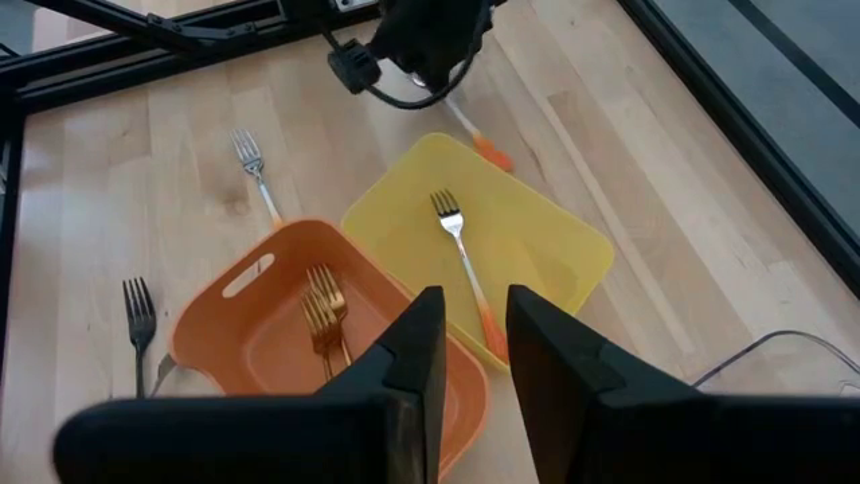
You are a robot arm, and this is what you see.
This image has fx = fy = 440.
Relative to my fingers, the orange handle near <489, 326> is on my right.
Depth-wise, along the approach, the orange handle near <489, 326> lies in front of the fingers by 8.7 inches.
In gripper coordinates, the vertical delta from the gripper's pointing axis to the orange handle near <489, 326> is 5.4 inches down.
